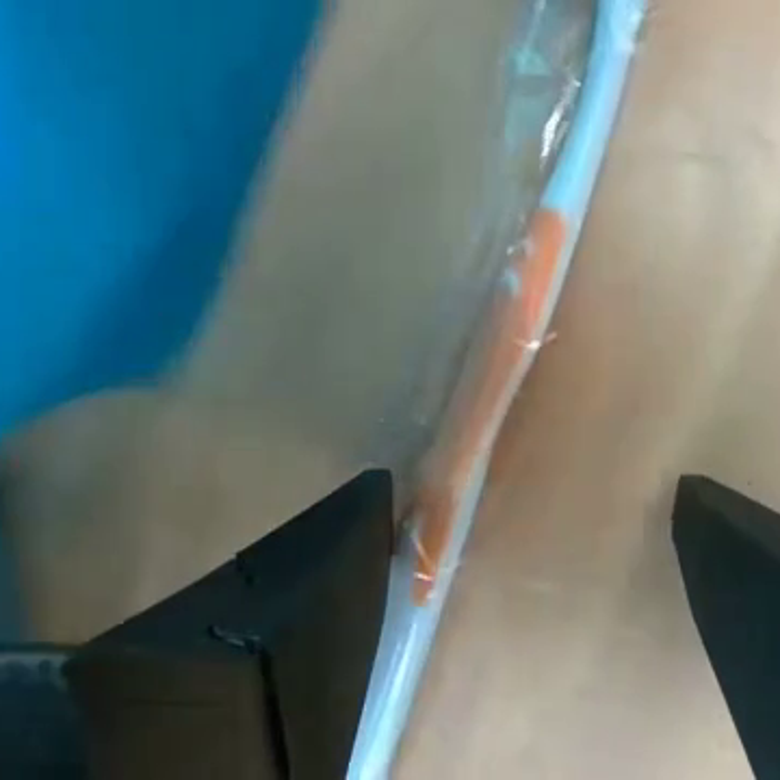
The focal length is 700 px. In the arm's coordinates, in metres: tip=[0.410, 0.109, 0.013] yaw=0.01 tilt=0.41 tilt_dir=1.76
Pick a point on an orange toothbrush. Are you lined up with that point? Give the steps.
Orange toothbrush: pixel (482, 423)
Where the gripper would land: (539, 518)
Gap right in the image ≈ -0.009 m
Gap up in the image ≈ 0.015 m
Image right, in the arm's axes = (cos(yaw), sin(yaw)) = (cos(0.01), sin(0.01)) = (1.000, 0.010)
Image up, in the arm's axes = (-sin(yaw), cos(yaw)) = (-0.010, 1.000)
Move = gap right × image right + gap up × image up = -0.009 × (1.000, 0.010) + 0.015 × (-0.010, 1.000) = (-0.009, 0.015) m
Goal = tip + move = (0.410, 0.109) + (-0.009, 0.015) = (0.401, 0.124) m
Distance to move = √((-0.009)² + 0.015²) = 0.017 m
Lined up (within 0.02 m)? 0.017 < 0.02, so yes
